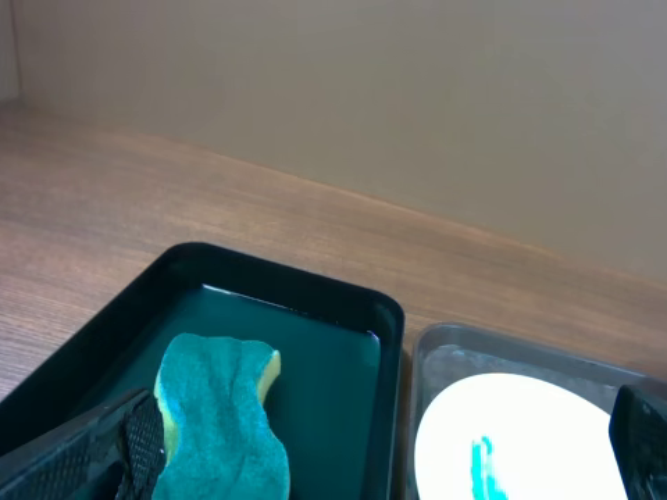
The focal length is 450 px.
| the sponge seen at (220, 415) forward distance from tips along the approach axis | 104 millimeters. |
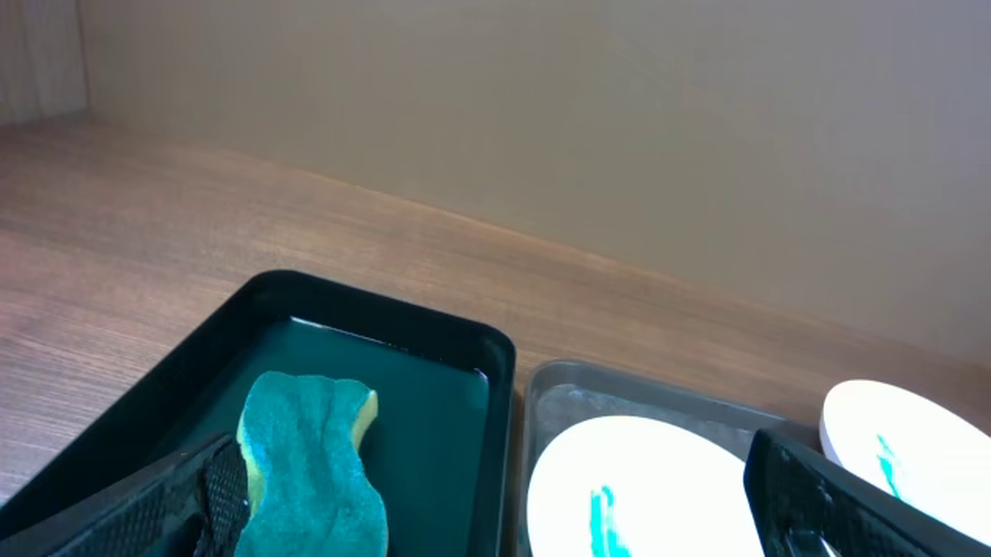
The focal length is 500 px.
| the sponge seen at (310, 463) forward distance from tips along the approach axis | 104 millimeters. |
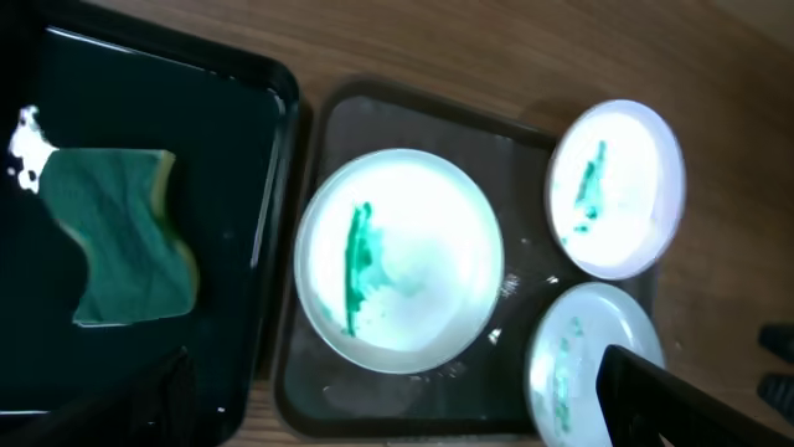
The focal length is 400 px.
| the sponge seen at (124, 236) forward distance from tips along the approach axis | 152 millimeters. |
